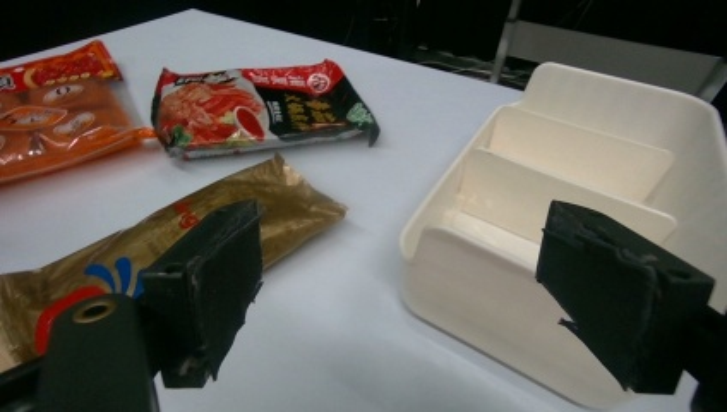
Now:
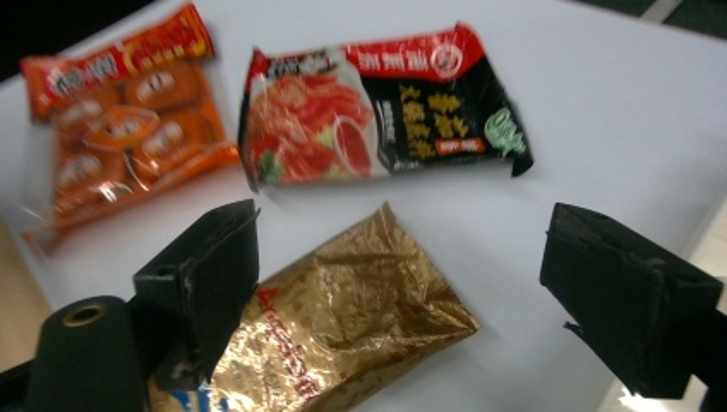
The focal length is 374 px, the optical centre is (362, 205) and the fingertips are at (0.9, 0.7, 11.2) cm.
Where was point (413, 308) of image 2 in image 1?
[299, 209]
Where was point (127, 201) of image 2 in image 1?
[33, 173]
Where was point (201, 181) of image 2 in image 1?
[110, 159]
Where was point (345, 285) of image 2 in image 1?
[247, 195]
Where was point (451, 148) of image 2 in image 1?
[324, 125]
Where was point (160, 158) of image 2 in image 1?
[71, 137]
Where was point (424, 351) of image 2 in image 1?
[307, 228]
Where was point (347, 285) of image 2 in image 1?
[248, 195]
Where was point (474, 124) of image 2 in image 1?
[339, 114]
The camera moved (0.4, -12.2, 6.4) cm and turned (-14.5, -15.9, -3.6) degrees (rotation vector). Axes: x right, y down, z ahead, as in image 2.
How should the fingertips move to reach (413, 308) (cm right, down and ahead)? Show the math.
Match in image 1: (299, 209)
Lens distortion: small
With the camera's turn undone = (299, 209) rotated by (14.5, 15.9, 3.6) degrees = (407, 112)
Shift in y = 112 - 308 = -196 px
Pixels from centre = 112 - 205 = -93 px
Depth = (focal length * move down - pixels from centre * move ahead) / shift = (374 * (-12.2) - (-93) * 6.4) / (-196) = (-4562.8 - (-595.2)) / (-196) = -3967.6 / (-196) = 20.2 cm
Right of the camera = (x - centre x) * depth / focal length = (413 - 362) * 20.2 / 374 = 2.8 cm
Down from the camera = (y - centre y) * depth / focal length = (308 - 205) * 20.2 / 374 = 5.6 cm
Offset = (right, down, depth) - fingertips = (2.8, 5.6, 20.2) - (0.9, 0.7, 11.2) = (1.9, 4.9, 9.0) cm
Between the fingers? no
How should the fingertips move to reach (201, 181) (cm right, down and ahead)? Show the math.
Match in image 1: (110, 159)
Lens distortion: small
With the camera's turn undone = (110, 159) rotated by (14.5, 15.9, 3.6) degrees = (235, 58)
Shift in y = 58 - 181 = -123 px
Pixels from centre = 58 - 205 = -147 px
Depth = (focal length * move down - pixels from centre * move ahead) / shift = (374 * (-12.2) - (-147) * 6.4) / (-123) = (-4562.8 - (-940.8)) / (-123) = -3622 / (-123) = 29.4 cm
Right of the camera = (x - centre x) * depth / focal length = (201 - 362) * 29.4 / 374 = -12.7 cm
Down from the camera = (y - centre y) * depth / focal length = (181 - 205) * 29.4 / 374 = -1.9 cm
Offset = (right, down, depth) - fingertips = (-12.7, -1.9, 29.4) - (0.9, 0.7, 11.2) = (-13.6, -2.6, 18.2) cm
Between the fingers? no
